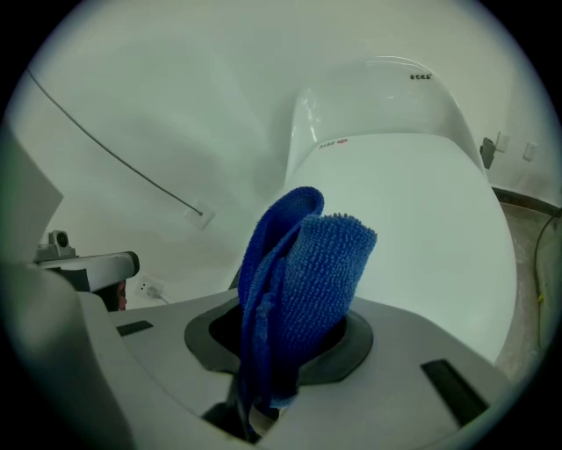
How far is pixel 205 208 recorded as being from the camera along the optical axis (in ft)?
1.59

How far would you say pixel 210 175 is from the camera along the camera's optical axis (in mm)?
477

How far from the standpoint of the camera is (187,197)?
424mm

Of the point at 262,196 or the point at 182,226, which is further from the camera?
the point at 262,196

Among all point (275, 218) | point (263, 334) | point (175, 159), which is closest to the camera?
point (263, 334)

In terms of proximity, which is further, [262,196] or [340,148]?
[262,196]

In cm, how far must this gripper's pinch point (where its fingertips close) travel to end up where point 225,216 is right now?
51.7

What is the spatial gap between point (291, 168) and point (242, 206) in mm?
396

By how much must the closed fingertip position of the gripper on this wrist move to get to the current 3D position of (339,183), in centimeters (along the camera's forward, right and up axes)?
(8.6, 9.6, 11.4)

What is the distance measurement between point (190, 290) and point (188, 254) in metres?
0.17

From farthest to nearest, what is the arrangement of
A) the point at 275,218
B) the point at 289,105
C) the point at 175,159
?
the point at 289,105, the point at 175,159, the point at 275,218

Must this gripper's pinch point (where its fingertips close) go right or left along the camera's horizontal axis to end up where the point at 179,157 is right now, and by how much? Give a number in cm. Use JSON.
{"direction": "left", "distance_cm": 35.6}

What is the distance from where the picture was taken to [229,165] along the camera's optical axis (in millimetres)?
538

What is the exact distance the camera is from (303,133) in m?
0.28

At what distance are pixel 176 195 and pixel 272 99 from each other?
0.61 meters

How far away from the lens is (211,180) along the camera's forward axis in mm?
484

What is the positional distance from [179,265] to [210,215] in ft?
0.77

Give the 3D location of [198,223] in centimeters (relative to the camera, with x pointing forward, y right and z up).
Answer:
(47.1, -32.5, -0.4)

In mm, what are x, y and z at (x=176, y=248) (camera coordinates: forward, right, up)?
(415, -396, -96)

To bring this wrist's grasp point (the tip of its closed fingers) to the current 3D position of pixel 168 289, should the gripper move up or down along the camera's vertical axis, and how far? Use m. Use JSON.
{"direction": "down", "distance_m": 0.214}

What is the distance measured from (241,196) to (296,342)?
623mm

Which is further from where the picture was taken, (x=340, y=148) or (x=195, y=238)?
(x=195, y=238)

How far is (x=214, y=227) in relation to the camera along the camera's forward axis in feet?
1.72

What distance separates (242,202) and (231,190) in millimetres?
83

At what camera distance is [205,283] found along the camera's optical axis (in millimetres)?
508

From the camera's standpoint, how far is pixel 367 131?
0.24 meters

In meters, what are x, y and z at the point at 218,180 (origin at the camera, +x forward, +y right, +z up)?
(0.509, -0.265, 0.175)
